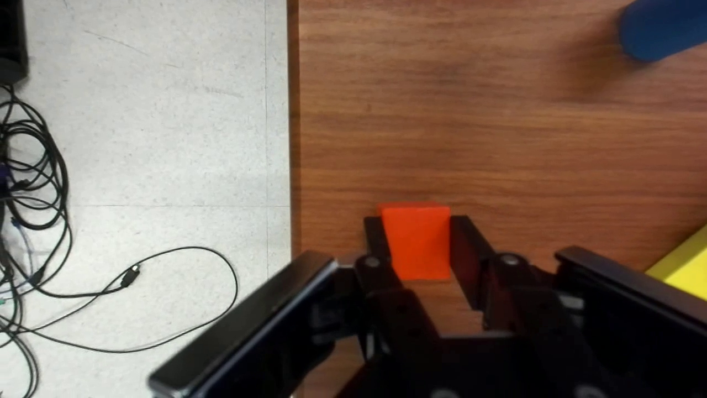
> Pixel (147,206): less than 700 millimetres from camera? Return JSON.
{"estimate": false}
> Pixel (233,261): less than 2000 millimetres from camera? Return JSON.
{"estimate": true}
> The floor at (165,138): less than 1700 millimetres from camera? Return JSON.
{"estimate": true}
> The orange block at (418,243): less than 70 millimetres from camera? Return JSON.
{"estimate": false}
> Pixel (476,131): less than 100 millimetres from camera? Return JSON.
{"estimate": false}
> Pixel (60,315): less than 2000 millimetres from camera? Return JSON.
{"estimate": true}
